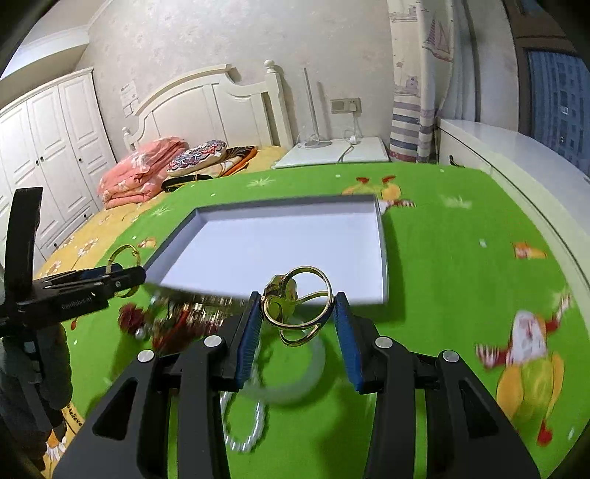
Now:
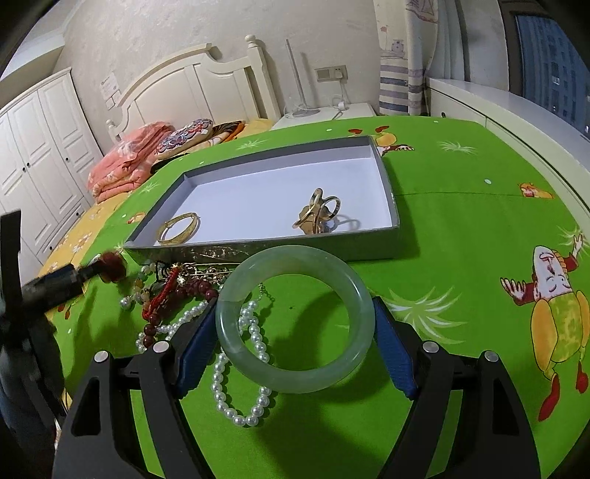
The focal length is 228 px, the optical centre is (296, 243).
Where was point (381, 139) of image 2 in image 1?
[386, 192]
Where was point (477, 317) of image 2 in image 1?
hidden
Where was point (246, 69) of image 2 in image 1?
[263, 94]
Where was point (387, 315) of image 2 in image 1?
on the gripper
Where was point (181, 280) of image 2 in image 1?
[190, 319]
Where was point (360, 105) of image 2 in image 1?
[372, 140]
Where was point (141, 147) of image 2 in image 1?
[154, 161]
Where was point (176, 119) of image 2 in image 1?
[191, 135]
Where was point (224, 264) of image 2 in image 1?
[230, 312]
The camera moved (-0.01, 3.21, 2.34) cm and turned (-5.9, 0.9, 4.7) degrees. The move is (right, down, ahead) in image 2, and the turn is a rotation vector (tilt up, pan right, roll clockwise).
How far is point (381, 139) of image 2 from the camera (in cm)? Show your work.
In image 1: (386, 192)
Lens distortion: too large to triangulate
Depth by eye ~ 31.1 cm
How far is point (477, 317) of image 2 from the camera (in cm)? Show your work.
In image 1: hidden, so can't triangulate
Depth by eye ~ 10.7 cm
